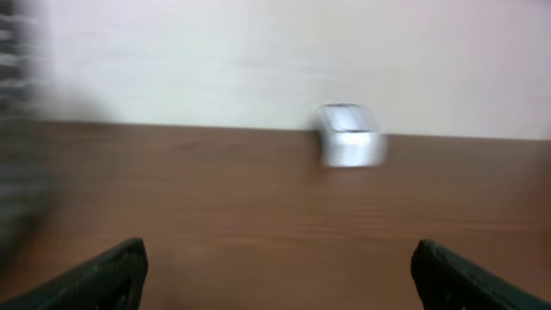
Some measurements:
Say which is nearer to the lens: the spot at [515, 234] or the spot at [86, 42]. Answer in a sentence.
Between the spot at [515, 234] and the spot at [86, 42], the one closer to the camera is the spot at [515, 234].
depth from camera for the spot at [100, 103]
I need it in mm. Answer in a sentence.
Looking through the camera, the spot at [100, 103] is about 546 mm away.
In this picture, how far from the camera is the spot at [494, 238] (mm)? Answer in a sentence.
From the lens, the spot at [494, 238] is about 398 mm away.
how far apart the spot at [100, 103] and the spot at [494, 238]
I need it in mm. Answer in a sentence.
The distance separating the spot at [100, 103] and the spot at [494, 238] is roughly 714 mm.
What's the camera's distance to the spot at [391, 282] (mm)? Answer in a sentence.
Along the camera's viewing axis, the spot at [391, 282] is 313 mm out.
